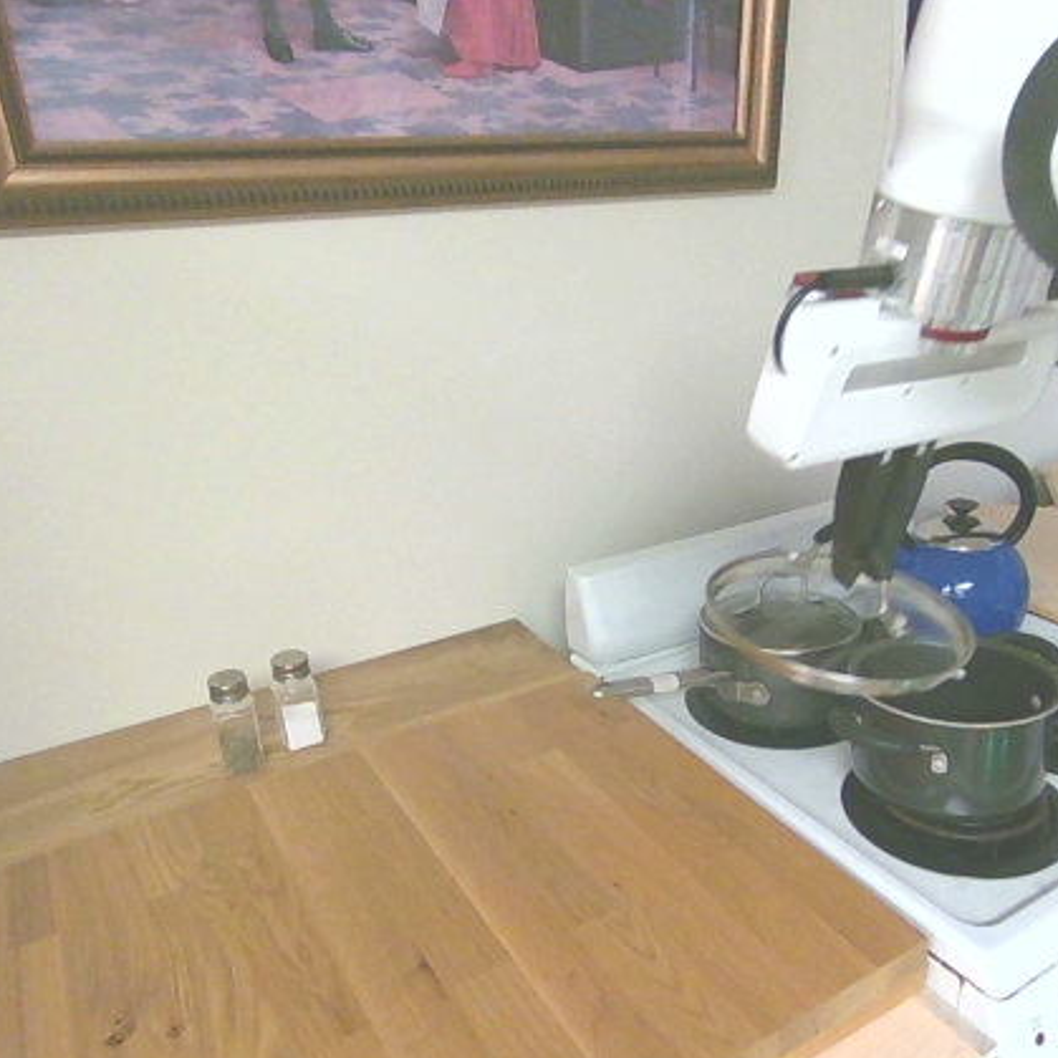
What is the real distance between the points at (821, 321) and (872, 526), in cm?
14.9
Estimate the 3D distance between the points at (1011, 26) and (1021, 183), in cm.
9.5
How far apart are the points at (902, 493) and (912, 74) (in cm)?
22.2
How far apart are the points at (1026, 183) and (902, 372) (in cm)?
15.2
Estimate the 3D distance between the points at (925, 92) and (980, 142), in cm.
3.5
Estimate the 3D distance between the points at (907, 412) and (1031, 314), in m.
0.082
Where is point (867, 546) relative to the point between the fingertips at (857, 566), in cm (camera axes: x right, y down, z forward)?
-0.1, -1.1, -2.5
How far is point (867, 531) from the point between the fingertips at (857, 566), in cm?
3.9
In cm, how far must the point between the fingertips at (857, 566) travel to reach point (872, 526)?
4.1
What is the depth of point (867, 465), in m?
0.565
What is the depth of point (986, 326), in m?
0.523
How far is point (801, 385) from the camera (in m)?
0.493
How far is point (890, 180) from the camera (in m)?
0.490
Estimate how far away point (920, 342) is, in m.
0.515
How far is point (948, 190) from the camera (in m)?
0.468
